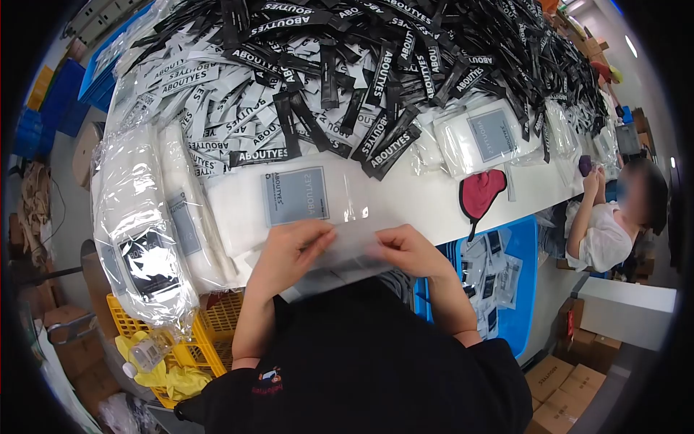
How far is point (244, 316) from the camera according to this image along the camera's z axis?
0.26 meters

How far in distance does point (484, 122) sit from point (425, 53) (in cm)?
16.5

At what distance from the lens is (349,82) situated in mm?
299

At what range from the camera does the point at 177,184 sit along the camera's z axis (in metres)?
0.27

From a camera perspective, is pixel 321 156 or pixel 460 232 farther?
pixel 460 232

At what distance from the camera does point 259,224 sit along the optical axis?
1.114 ft

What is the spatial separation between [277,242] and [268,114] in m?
0.20

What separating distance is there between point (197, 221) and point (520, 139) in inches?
23.63

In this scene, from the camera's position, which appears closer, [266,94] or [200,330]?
[266,94]

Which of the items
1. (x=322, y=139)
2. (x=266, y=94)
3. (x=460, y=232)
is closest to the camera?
(x=266, y=94)

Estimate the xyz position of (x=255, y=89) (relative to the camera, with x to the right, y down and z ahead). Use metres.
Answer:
(-0.140, -0.196, 0.278)

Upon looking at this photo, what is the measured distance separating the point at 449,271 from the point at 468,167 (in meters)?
0.20

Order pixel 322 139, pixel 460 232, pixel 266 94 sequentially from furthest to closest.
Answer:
pixel 460 232, pixel 322 139, pixel 266 94

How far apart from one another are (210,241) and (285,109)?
23.6cm

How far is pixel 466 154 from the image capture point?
0.35 metres

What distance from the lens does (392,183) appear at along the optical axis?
1.272ft

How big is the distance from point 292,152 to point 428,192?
25.6 centimetres

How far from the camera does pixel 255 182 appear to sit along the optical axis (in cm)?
33.6

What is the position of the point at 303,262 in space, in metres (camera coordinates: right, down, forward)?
(-0.051, 0.053, 0.253)

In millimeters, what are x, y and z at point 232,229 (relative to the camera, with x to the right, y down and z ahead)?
(-186, 20, 327)

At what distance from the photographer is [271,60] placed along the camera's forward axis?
246 mm

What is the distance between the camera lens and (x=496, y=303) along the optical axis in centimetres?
77.5
